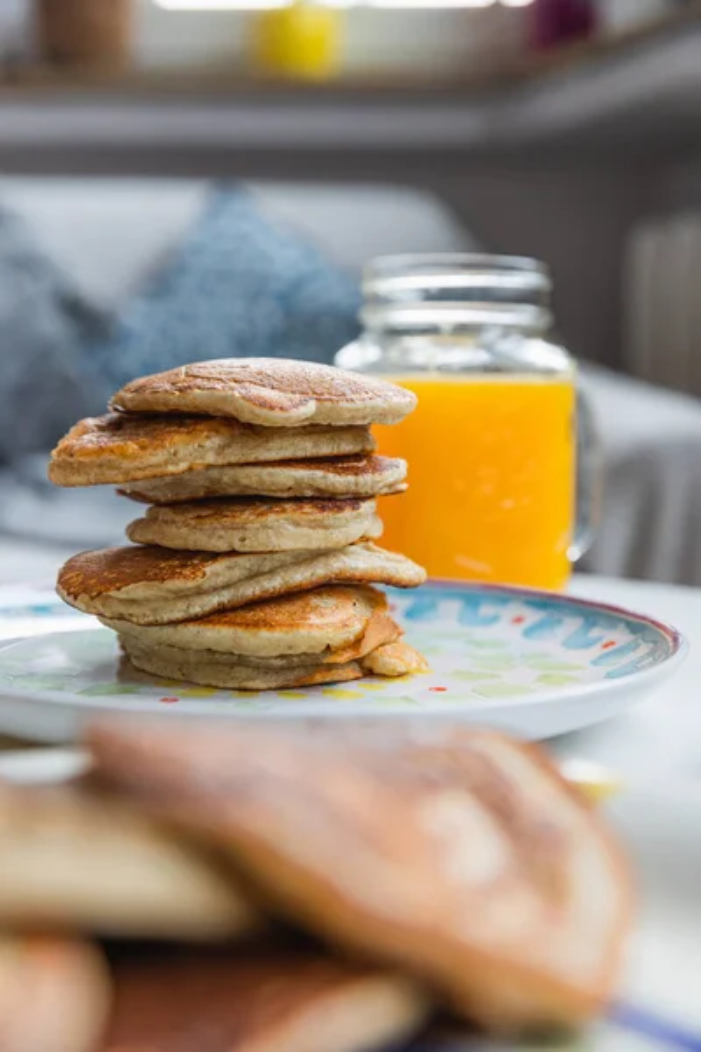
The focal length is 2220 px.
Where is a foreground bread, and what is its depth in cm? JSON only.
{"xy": [407, 856], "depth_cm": 40.7}
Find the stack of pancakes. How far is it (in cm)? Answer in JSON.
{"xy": [246, 525], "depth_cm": 63.7}
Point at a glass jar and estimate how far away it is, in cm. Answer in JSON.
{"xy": [477, 416], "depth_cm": 81.9}
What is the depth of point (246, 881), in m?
0.408
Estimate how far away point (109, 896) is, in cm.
40.7
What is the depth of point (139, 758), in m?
0.408
